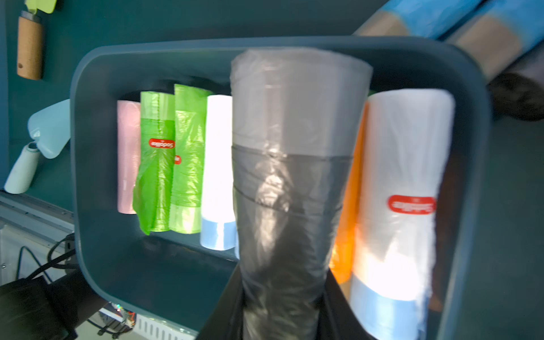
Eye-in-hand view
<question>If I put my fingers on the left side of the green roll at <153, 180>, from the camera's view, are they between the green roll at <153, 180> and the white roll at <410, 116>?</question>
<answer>no</answer>
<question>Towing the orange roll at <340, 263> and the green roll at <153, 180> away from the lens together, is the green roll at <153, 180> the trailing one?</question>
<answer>no</answer>
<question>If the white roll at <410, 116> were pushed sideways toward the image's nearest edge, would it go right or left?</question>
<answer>right</answer>
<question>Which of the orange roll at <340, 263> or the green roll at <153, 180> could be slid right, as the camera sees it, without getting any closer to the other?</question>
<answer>the orange roll</answer>
